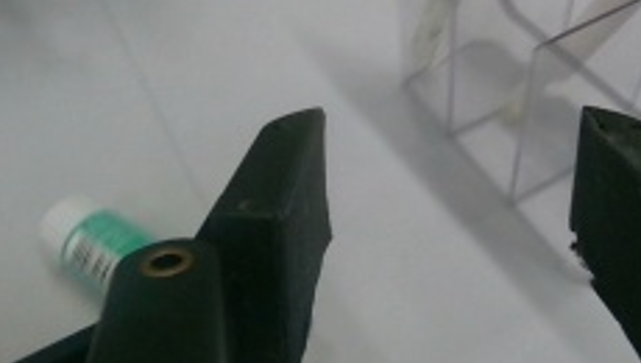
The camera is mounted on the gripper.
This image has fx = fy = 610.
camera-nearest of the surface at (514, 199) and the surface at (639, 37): The surface at (639, 37)
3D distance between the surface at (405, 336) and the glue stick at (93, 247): 11 cm
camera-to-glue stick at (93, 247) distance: 22 cm
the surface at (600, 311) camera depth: 20 cm
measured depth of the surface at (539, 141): 19 cm
